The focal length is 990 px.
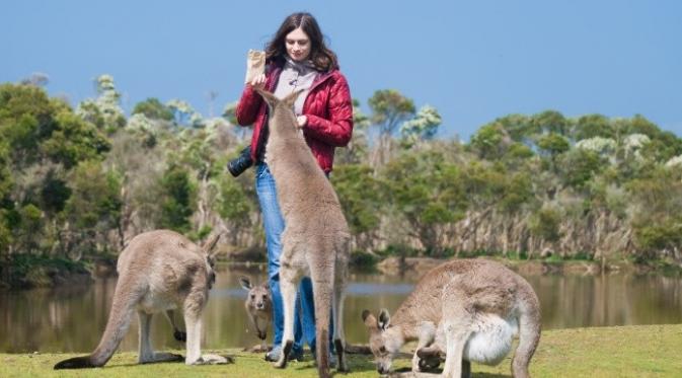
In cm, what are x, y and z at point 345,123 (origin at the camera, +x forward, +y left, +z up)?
(837, -3, 56)

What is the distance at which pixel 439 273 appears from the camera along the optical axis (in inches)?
297

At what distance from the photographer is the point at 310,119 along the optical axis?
8180 millimetres

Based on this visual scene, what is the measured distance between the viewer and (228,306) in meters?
28.7

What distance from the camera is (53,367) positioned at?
7754mm

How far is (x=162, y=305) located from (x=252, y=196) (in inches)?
2176

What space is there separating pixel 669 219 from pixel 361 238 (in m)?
19.6

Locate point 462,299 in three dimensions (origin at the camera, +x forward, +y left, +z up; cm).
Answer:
(698, -86, -78)

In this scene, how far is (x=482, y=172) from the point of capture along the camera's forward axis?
63812mm

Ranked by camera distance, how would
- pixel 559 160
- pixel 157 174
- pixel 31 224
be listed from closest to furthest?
pixel 31 224 → pixel 157 174 → pixel 559 160

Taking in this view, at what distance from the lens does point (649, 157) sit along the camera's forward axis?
7519 centimetres

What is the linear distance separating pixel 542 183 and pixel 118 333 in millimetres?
65430

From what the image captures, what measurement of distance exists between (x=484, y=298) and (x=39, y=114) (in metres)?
41.0

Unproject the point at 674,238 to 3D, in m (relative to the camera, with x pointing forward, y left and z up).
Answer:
(60.91, -20.50, -3.05)

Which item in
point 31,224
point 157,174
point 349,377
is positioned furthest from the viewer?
point 157,174

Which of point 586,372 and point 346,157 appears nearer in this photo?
point 586,372

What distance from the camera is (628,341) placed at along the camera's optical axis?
10.4 meters

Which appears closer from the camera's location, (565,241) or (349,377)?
(349,377)

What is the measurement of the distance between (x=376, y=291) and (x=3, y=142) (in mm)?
17490

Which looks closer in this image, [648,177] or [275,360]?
[275,360]

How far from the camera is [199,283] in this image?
25.3ft

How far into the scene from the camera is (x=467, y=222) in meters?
67.8

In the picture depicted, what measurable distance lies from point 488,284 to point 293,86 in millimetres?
2608
